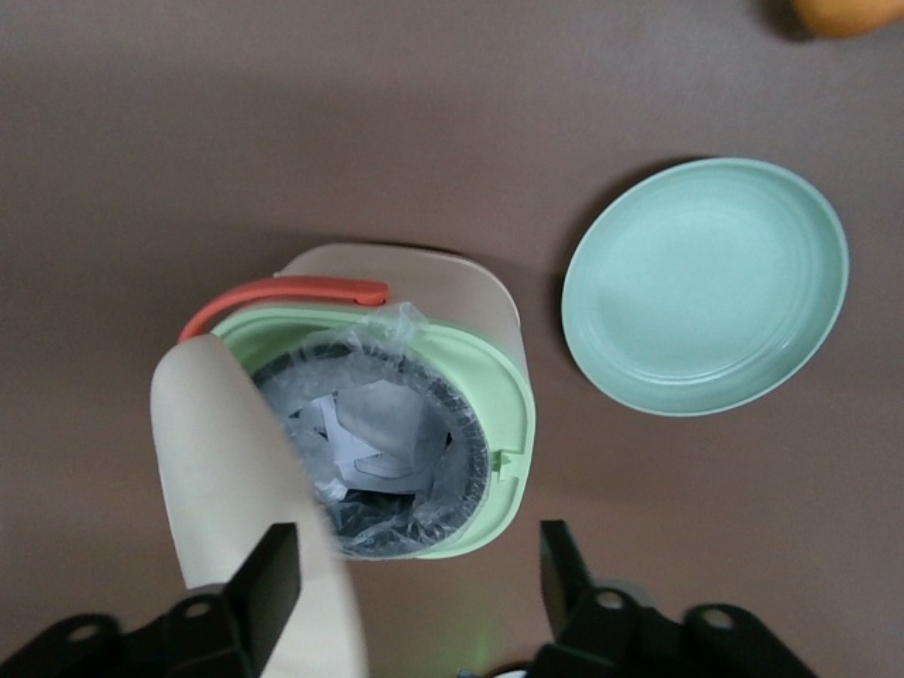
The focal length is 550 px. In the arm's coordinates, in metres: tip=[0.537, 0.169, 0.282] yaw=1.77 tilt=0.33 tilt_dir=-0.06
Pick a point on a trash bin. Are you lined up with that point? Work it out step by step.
Trash bin: pixel (376, 445)
Spot straight below the gripper: (460, 333)
Gap right in the image ≈ -0.049 m
Gap up in the image ≈ -0.070 m
Image right, in the arm's axes = (cos(yaw), sin(yaw)) = (cos(1.77), sin(1.77)) = (-0.198, 0.980)
Image up, in the arm's axes = (-sin(yaw), cos(yaw)) = (-0.980, -0.198)
Move = gap right · image right + gap up · image up = -0.049 · (-0.198, 0.980) + (-0.070) · (-0.980, -0.198) = (0.078, -0.034) m
Target = tip + move = (0.537, 0.169) + (0.078, -0.034) = (0.615, 0.135) m
Length of the move = √(0.078² + (-0.034)²) = 0.085 m
Lined up (within 0.02 m)? 0.085 ≥ 0.02, so no
